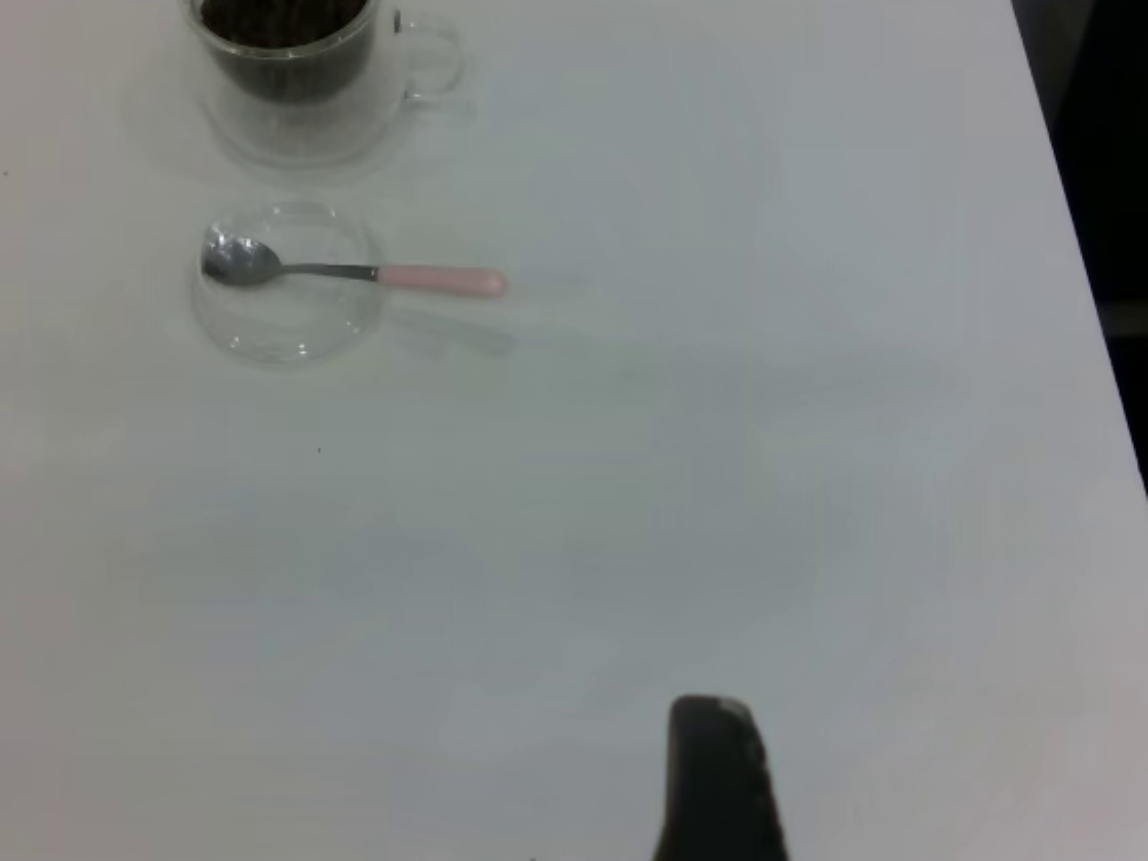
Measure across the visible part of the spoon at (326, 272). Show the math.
Real span ≈ 13.4 cm
Edges: (202, 257), (499, 295)
Span in pixels = √((499 - 202)² + (295 - 257)²) = 299 px
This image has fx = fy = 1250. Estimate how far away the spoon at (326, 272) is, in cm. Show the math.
Depth = focal length × real span / span in pixels = 1250 × 13.4 / 299 = 56.0 cm
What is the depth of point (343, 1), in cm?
55.5
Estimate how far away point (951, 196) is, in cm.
57.7
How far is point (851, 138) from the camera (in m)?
0.594
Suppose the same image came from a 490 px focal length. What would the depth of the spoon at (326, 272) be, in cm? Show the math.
Depth = focal length × real span / span in pixels = 490 × 13.4 / 299 = 22.0 cm
